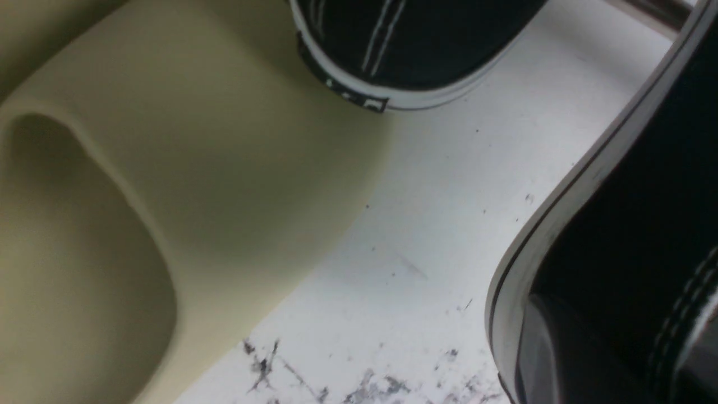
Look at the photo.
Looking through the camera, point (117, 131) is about 15 centimeters away.
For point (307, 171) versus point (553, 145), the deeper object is point (553, 145).
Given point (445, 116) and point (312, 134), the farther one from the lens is point (445, 116).
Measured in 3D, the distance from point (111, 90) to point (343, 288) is 12 centimeters.
